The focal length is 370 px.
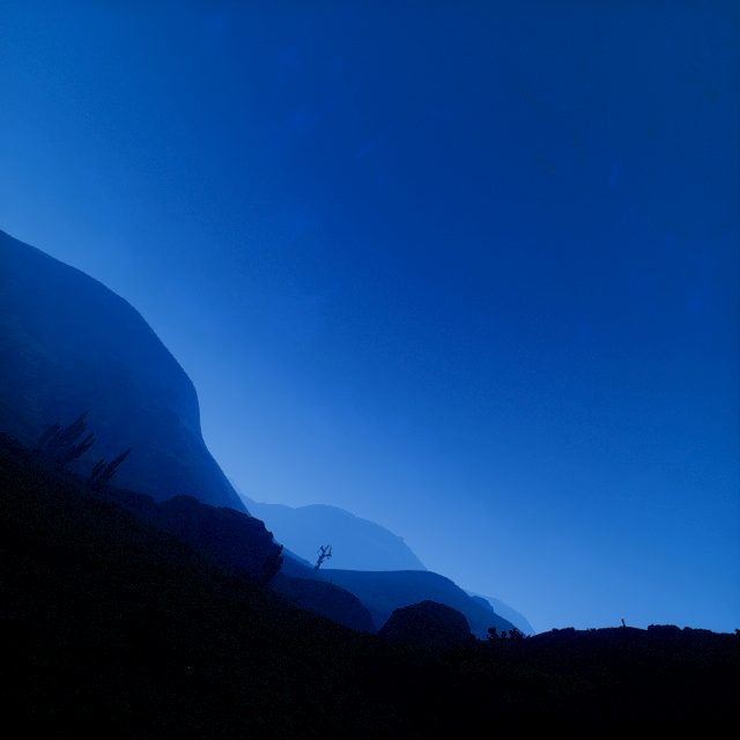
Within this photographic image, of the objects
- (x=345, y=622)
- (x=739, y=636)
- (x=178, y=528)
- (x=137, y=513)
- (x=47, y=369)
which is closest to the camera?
(x=739, y=636)

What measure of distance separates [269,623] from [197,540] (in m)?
28.8

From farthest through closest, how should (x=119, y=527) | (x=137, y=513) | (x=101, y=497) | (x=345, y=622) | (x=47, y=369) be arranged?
(x=47, y=369) > (x=345, y=622) > (x=137, y=513) > (x=101, y=497) > (x=119, y=527)

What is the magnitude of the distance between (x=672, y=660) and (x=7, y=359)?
87.6 m

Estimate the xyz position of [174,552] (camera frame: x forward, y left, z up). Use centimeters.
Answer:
(1588, 841, -782)

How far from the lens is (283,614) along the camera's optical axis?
12242mm

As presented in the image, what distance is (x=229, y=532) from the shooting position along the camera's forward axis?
37.4 m

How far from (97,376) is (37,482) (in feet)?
254

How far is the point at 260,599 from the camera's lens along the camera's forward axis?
49.1ft

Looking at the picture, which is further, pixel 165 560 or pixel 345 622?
pixel 345 622

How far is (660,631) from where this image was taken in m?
11.1

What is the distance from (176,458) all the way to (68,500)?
228ft

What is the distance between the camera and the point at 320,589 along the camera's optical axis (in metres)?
46.0

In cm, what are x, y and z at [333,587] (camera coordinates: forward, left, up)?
(4659, 459, -2745)

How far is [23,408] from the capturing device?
185 feet

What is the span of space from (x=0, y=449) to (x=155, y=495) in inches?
2010

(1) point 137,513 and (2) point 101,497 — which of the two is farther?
(1) point 137,513

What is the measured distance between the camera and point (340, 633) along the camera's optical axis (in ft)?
36.9

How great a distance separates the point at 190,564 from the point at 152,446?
66084 mm

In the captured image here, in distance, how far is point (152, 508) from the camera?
39.9 m

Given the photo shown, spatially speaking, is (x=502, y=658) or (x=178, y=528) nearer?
(x=502, y=658)

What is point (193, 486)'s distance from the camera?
242ft

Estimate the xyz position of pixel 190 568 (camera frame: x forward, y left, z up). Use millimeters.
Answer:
(13547, 6583, -7260)
